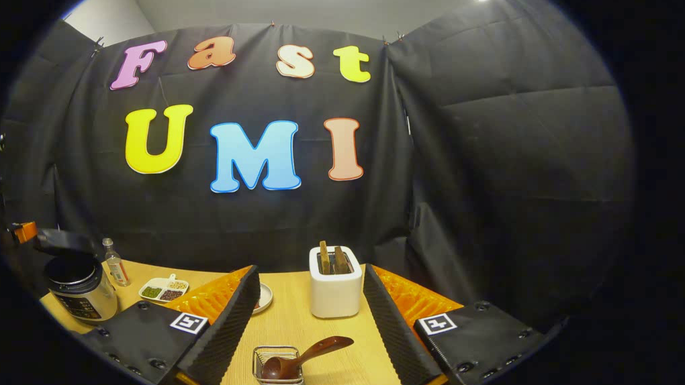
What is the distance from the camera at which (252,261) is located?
0.823 meters

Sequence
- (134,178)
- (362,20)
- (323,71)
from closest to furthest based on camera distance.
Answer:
(134,178) → (323,71) → (362,20)

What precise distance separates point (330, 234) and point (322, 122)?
1.898 feet

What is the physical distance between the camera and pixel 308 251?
92.0 centimetres

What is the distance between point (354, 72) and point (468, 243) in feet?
3.554

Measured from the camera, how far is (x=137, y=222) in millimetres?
592

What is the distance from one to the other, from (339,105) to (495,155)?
74.1cm

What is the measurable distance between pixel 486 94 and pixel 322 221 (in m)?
0.912

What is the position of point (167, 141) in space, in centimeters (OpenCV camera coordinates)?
(-69.8, -22.7, 63.5)

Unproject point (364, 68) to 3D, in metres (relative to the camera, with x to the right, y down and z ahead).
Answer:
(0.150, -0.795, 1.038)

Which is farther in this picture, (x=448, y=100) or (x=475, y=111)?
(x=448, y=100)

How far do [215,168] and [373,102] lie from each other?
0.851 m

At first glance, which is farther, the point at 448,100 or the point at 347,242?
the point at 347,242

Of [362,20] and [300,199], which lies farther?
[362,20]

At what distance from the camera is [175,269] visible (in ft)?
1.996

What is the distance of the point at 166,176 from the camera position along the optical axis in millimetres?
652

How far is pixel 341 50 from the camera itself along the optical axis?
38.73 inches

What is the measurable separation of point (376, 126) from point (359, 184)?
344mm

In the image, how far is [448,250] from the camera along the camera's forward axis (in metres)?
0.777

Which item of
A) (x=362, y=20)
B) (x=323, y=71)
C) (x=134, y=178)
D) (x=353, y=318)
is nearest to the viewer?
(x=353, y=318)

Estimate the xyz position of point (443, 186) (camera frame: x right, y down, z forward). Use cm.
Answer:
(42.6, -2.4, 83.8)

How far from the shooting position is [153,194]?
24.71 inches

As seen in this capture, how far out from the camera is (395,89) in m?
1.044
